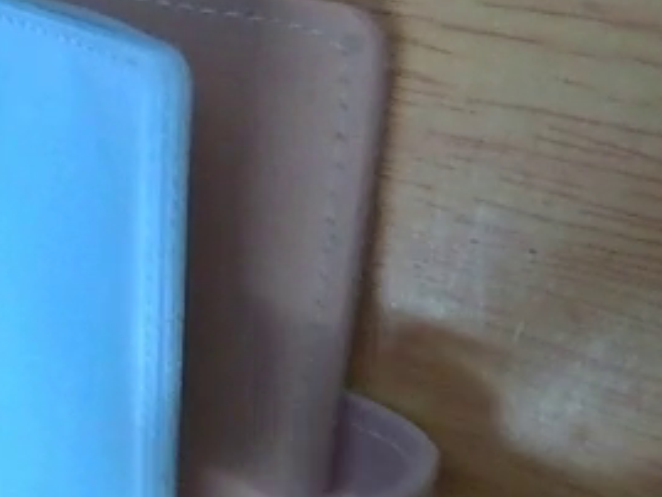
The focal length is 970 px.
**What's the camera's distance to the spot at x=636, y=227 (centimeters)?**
8.6cm

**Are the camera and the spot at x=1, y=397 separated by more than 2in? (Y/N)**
Y

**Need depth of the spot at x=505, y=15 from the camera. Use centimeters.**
8.8cm

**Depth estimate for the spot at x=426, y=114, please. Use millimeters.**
94mm

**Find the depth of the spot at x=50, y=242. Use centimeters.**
11.0cm

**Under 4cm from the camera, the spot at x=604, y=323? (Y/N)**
N

